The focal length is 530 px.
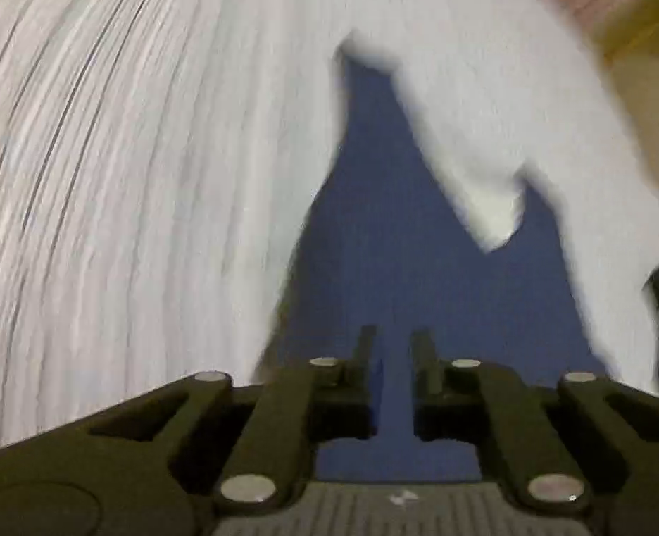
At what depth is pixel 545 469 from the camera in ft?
0.220

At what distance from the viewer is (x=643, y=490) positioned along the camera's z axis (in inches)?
2.27

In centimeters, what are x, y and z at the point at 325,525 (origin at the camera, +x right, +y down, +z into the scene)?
(-0.1, 3.3, 6.2)

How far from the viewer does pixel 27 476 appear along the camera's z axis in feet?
0.220

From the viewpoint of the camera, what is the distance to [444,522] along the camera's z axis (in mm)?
61

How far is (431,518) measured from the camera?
0.062 metres

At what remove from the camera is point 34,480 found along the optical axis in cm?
6.6

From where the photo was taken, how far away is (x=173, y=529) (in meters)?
0.060

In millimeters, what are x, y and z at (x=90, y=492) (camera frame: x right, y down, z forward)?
(-35, 32, 65)

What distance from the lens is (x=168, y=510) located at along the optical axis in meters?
0.063

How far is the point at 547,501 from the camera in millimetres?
60

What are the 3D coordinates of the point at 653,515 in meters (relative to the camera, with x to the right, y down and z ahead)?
(0.040, 0.033, 0.053)
